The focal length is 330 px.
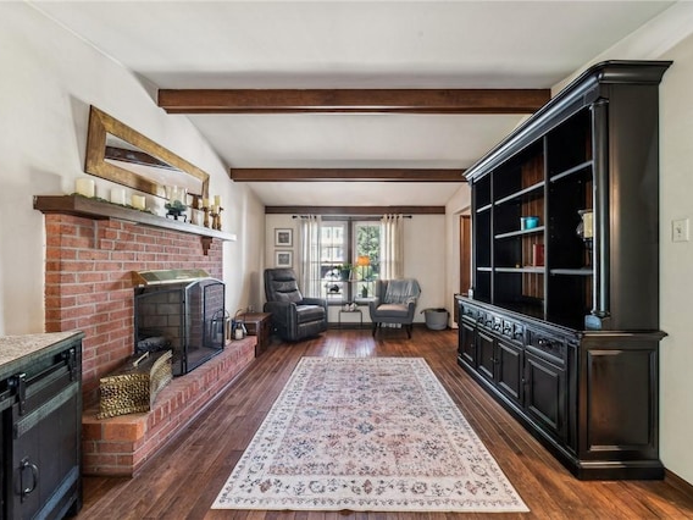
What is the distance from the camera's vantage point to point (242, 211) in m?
5.28

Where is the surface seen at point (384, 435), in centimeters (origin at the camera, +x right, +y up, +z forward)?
(27, -123, 231)

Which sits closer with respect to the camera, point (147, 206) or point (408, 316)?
point (147, 206)

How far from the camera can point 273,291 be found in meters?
5.54

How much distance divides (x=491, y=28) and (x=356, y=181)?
2.95 m

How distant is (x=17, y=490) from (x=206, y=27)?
2.51 meters

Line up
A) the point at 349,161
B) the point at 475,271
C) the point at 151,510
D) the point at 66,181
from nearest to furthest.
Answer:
the point at 151,510, the point at 66,181, the point at 475,271, the point at 349,161

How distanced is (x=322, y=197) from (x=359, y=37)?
155 inches

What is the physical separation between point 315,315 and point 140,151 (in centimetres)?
337

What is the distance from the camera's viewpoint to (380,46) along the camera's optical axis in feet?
7.43

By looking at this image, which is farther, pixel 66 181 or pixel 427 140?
pixel 427 140

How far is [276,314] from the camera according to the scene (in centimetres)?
523

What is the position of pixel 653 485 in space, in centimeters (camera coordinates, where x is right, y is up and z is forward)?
(172, -126, 180)

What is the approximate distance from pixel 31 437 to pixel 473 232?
3751mm

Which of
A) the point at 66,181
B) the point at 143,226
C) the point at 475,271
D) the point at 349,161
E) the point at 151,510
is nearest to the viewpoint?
the point at 151,510

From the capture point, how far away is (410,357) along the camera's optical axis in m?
4.28

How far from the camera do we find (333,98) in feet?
9.28

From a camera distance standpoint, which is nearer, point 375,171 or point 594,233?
point 594,233

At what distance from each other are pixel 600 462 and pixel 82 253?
11.0 ft

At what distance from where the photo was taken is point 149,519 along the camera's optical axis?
162 cm

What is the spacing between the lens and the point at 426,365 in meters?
3.89

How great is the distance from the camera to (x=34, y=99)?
1.89 metres

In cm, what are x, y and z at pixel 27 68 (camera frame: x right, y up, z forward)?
(-173, 104, 184)
